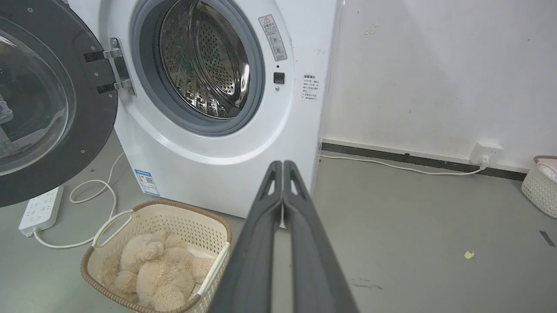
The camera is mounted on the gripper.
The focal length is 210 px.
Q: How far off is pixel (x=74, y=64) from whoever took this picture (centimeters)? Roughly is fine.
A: 44
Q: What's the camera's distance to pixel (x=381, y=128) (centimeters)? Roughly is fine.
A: 94
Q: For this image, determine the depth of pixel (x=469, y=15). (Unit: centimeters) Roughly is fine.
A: 67
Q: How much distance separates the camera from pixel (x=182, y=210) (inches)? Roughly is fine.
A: 23
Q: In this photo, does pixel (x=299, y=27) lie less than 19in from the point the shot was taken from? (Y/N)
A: Y.
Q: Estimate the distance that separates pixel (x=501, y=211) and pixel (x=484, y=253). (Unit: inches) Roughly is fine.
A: 10
